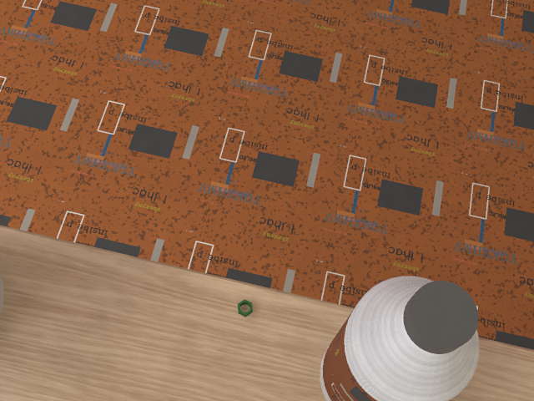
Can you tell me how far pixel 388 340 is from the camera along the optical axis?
319 mm

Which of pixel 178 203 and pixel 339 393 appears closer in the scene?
pixel 339 393

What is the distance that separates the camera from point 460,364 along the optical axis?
1.054ft

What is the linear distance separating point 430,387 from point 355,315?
0.050m

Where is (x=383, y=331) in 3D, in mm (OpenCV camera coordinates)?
(55, 62, 322)

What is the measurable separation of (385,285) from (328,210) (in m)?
0.948

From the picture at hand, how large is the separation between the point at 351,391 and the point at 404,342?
0.071 metres

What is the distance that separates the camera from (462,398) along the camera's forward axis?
0.447 meters

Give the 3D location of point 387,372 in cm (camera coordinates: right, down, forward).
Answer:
(5.7, 8.2, 32.3)

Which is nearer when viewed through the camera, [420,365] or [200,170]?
[420,365]

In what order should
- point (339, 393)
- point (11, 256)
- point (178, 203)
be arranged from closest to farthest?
point (339, 393)
point (11, 256)
point (178, 203)

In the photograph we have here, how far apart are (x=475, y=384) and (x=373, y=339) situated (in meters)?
0.161

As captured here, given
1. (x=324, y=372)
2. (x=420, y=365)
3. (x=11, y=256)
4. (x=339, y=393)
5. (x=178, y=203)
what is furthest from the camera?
(x=178, y=203)

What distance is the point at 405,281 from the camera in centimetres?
34.6

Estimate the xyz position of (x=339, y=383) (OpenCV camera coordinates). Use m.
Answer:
(0.041, 0.104, 0.386)

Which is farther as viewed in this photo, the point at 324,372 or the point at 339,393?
the point at 324,372

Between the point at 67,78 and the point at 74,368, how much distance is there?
3.416 feet

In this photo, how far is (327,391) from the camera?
42.7 centimetres

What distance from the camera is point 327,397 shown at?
17.05 inches

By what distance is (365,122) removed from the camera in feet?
4.519

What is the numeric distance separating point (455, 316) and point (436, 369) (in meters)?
0.033

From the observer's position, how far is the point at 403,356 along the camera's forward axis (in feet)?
1.033

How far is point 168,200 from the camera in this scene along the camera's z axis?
128.4 centimetres
